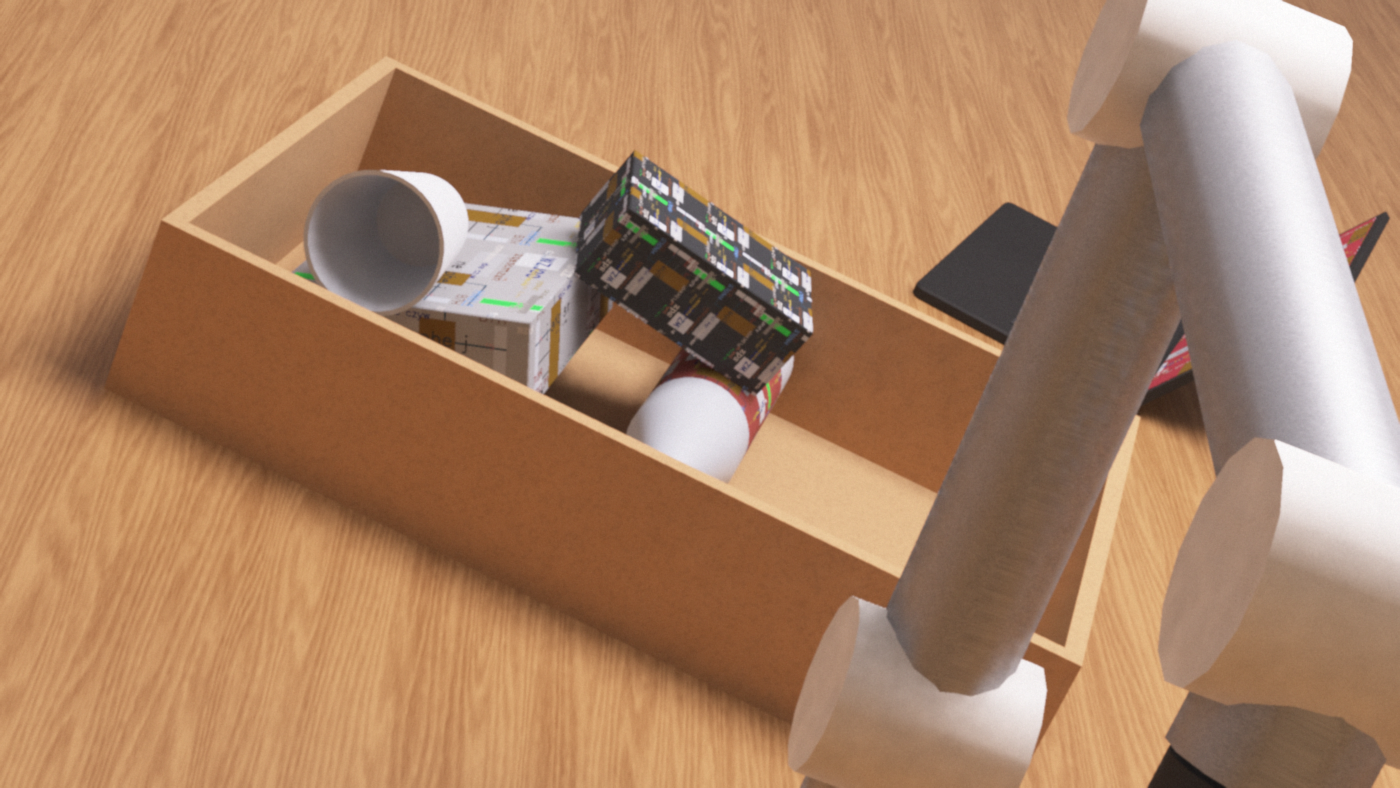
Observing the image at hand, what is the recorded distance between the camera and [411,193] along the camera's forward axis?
70.06 inches

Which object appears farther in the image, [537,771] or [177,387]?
[177,387]

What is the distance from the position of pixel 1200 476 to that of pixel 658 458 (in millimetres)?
750

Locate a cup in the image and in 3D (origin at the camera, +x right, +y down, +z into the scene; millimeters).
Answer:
(384, 237), at (-204, -101, 1789)

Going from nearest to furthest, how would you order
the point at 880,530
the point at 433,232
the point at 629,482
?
1. the point at 629,482
2. the point at 433,232
3. the point at 880,530

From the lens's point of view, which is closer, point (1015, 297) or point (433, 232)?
point (433, 232)

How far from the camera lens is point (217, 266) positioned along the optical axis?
5.368 feet

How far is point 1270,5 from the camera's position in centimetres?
129.0

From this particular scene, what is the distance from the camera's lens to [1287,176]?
1167 mm

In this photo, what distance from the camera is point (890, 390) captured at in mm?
1985

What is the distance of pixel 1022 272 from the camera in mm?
2442

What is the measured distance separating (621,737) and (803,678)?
0.130m

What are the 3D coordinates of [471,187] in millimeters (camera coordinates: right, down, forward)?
(-166, -150, 2004)

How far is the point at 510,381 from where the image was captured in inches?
64.12

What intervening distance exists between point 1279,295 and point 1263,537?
178mm

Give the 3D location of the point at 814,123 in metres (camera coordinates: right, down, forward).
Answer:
(0.108, -0.255, 2.606)

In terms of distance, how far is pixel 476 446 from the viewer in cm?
163.9

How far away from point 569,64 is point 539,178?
51.7 centimetres
